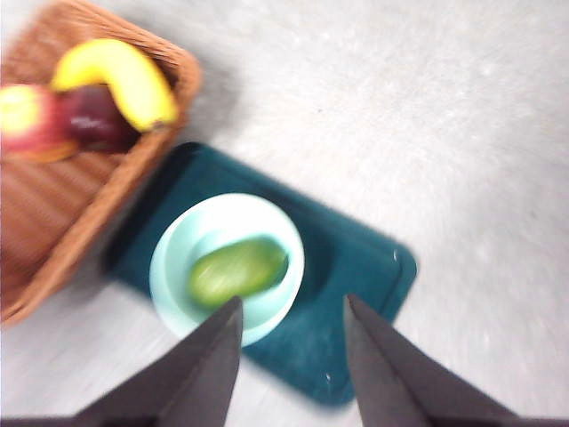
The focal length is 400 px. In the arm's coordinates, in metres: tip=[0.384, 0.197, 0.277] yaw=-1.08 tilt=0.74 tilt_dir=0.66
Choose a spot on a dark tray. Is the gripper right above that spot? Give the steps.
Dark tray: pixel (350, 258)
Spot straight below the gripper: (330, 342)
Offset right in the image ≈ 0.020 m
Offset up in the image ≈ 0.073 m
Image right, in the arm's axes = (cos(yaw), sin(yaw)) = (cos(-1.08), sin(-1.08)) = (0.471, -0.882)
Image up, in the arm's axes = (-sin(yaw), cos(yaw)) = (0.882, 0.471)
Move = offset right * image right + offset up * image up = 0.020 * (0.471, -0.882) + 0.073 * (0.882, 0.471) = (0.074, 0.017) m
Target = tip + move = (0.384, 0.197) + (0.074, 0.017) = (0.458, 0.214) m
Distance to move = sqrt(0.074^2 + 0.017^2) = 0.076 m
Lined up (within 0.02 m)? 0.076 >= 0.02, so no
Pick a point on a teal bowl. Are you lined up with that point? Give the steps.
Teal bowl: pixel (228, 218)
Spot straight below the gripper: (330, 342)
Offset right in the image ≈ -0.085 m
Offset up in the image ≈ 0.101 m
Image right, in the arm's axes = (cos(yaw), sin(yaw)) = (cos(-1.08), sin(-1.08)) = (0.471, -0.882)
Image up, in the arm's axes = (-sin(yaw), cos(yaw)) = (0.882, 0.471)
Move = offset right * image right + offset up * image up = -0.085 * (0.471, -0.882) + 0.101 * (0.882, 0.471) = (0.049, 0.123) m
Target = tip + move = (0.384, 0.197) + (0.049, 0.123) = (0.433, 0.320) m
Distance to move = sqrt(0.049^2 + 0.123^2) = 0.132 m
Lined up (within 0.02 m)? 0.132 >= 0.02, so no
